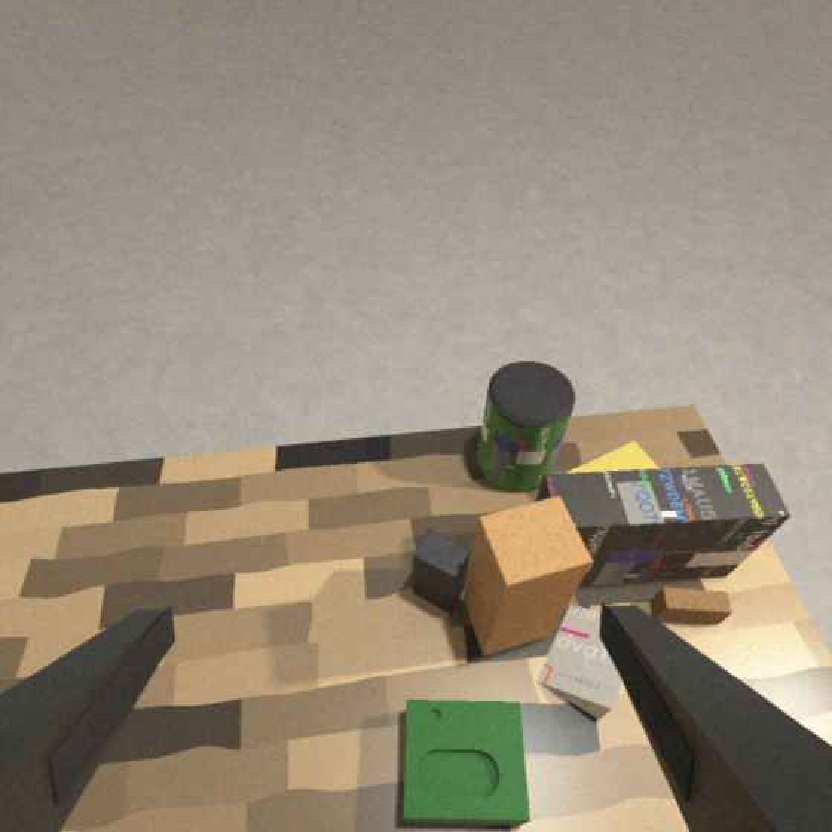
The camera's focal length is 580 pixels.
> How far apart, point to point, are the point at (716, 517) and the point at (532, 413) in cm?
15.3
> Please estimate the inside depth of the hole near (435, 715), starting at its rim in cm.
0.4
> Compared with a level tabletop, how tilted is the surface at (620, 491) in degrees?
0
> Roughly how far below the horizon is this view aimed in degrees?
52
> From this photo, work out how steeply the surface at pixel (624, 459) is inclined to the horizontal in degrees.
0
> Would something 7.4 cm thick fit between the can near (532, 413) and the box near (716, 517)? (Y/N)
N.
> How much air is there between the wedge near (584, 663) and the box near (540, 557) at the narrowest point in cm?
0.5
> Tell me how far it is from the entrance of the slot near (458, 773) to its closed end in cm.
0.6
